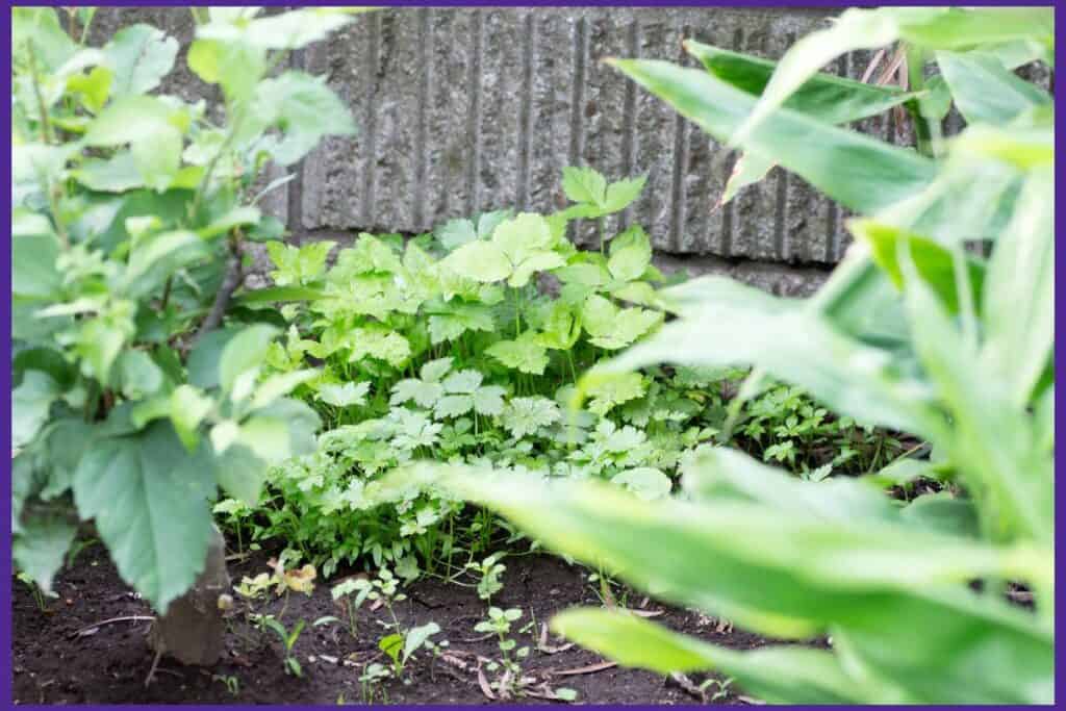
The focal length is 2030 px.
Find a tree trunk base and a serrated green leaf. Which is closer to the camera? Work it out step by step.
Tree trunk base: pixel (196, 614), depth ~ 165.7 cm
Serrated green leaf: pixel (142, 514), depth ~ 145.0 cm
Comparison: 145.0 < 165.7
Closer: serrated green leaf
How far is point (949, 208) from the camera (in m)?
1.35
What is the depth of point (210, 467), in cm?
148.1
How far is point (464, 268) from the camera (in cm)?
209.1
